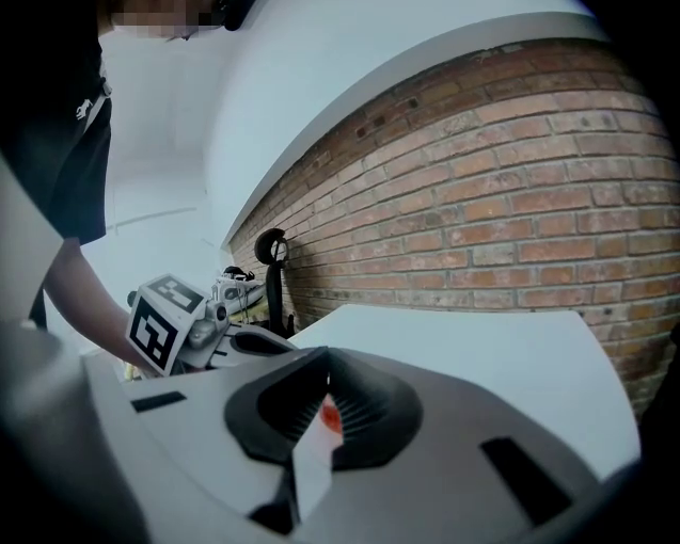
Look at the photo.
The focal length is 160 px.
**Question:** Checking: how far is the surface at (463, 347) from my camera right now?
**Answer:** Approximately 27.6 centimetres.

**Question:** Give me the range from the camera to the surface at (264, 159).
**Answer:** The surface at (264, 159) sits about 60.2 centimetres away.

**Question:** Give the 3D distance separating the surface at (463, 347) and the surface at (404, 218).
**Answer:** Roughly 36.6 centimetres.

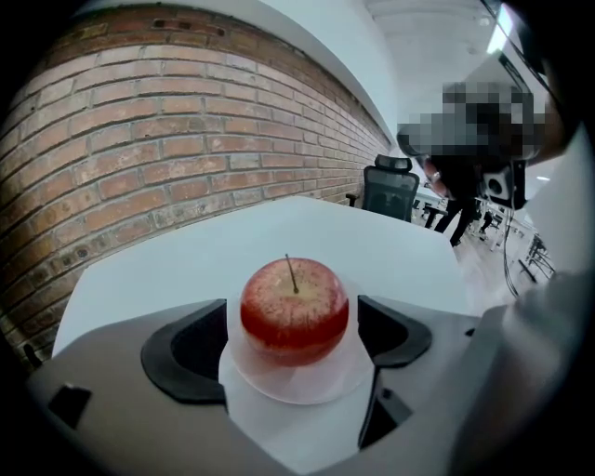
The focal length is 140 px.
**Question:** Checking: how far is the white counter seen at (280, 233) from my camera right now?
**Answer:** Approximately 30.4 centimetres.

**Question:** Give me the range from the camera to the surface at (184, 279).
**Answer:** The surface at (184, 279) sits about 17.5 centimetres away.

**Question:** Give the 3D distance separating the surface at (184, 279) and the white counter seen at (280, 233).
**Answer:** Roughly 19.9 centimetres.

